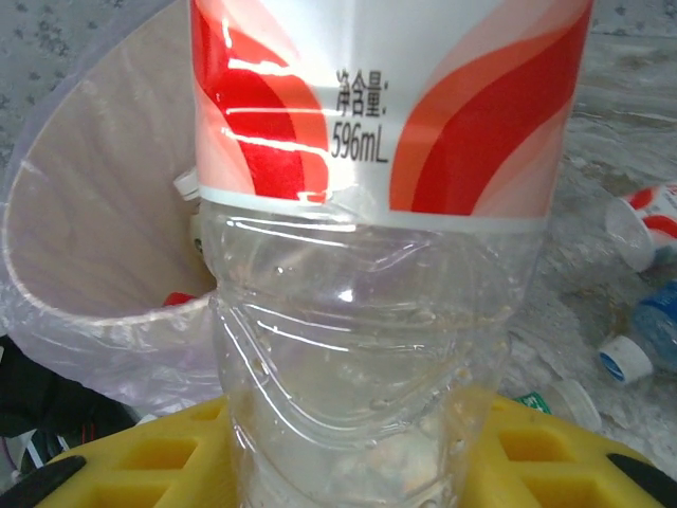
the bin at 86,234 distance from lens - 250 mm
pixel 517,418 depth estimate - 74 mm
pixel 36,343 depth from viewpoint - 170 mm
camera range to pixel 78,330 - 156 mm
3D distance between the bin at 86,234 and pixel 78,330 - 116 mm
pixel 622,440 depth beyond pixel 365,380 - 247 mm
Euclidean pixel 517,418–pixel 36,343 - 185 mm
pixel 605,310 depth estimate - 365 mm
